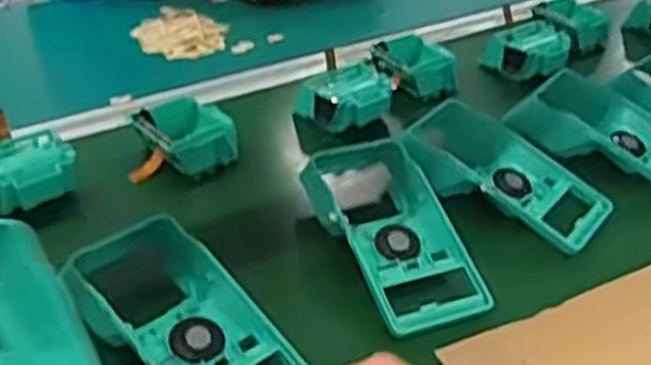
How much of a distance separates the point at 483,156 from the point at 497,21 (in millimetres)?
299

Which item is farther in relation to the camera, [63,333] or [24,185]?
[24,185]

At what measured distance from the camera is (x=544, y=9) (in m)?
1.032

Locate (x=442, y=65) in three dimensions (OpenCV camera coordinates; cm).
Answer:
(12.1, -12.1, 87.2)

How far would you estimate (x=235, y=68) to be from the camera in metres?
0.969

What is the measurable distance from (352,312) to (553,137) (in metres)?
0.292

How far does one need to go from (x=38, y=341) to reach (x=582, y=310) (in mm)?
364

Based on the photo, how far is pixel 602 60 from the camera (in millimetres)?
1027

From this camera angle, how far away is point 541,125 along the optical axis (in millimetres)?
776

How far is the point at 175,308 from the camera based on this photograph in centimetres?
59.0

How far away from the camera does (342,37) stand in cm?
99.2

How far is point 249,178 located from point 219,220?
67 mm

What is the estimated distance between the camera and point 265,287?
62.7 centimetres

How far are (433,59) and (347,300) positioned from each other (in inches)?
15.16

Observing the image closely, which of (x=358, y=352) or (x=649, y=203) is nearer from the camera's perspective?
(x=358, y=352)

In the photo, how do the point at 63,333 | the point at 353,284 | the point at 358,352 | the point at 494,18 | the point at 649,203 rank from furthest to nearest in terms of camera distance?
the point at 494,18 → the point at 649,203 → the point at 353,284 → the point at 358,352 → the point at 63,333

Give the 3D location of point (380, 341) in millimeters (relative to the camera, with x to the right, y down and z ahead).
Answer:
(38, 109, 578)

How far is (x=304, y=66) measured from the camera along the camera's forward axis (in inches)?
36.93

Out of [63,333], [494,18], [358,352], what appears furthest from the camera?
[494,18]

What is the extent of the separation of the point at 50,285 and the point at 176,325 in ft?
0.584

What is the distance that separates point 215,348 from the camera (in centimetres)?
54.6

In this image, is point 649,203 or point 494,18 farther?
point 494,18

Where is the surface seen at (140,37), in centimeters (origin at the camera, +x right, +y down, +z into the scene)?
(-21.2, -16.7, 98.0)
